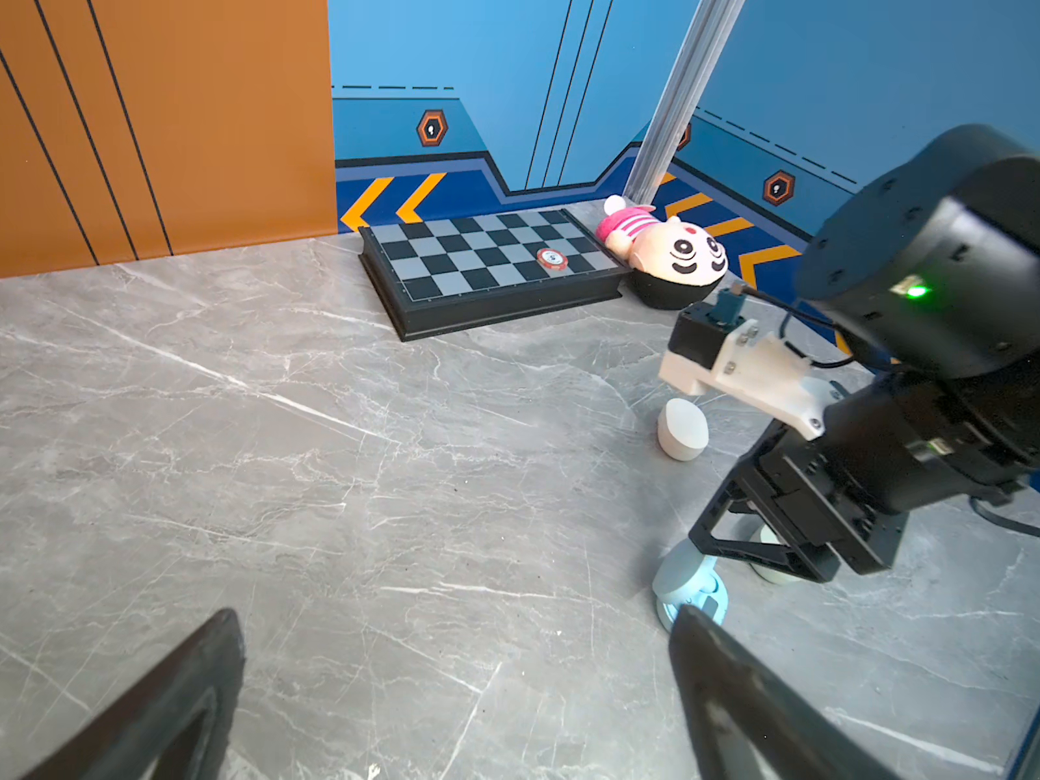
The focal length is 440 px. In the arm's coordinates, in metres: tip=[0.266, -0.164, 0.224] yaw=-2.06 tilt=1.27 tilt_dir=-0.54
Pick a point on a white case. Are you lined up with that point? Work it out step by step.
White case: pixel (684, 429)
Spot straight below the gripper: (391, 773)
Offset right in the image ~ 0.249 m
Offset up in the image ~ 0.230 m
Image right, in the arm's axes = (cos(yaw), sin(yaw)) = (cos(-2.06), sin(-2.06)) = (-0.470, -0.883)
Image up, in the arm's axes = (-sin(yaw), cos(yaw)) = (0.883, -0.470)
Move = offset right * image right + offset up * image up = 0.249 * (-0.470, -0.883) + 0.230 * (0.883, -0.470) = (0.086, -0.328) m
New position = tip + move = (0.266, -0.164) + (0.086, -0.328) = (0.352, -0.492) m
Length of the move = sqrt(0.086**2 + (-0.328)**2) = 0.339 m
Lined up (within 0.02 m)? 0.339 >= 0.02, so no
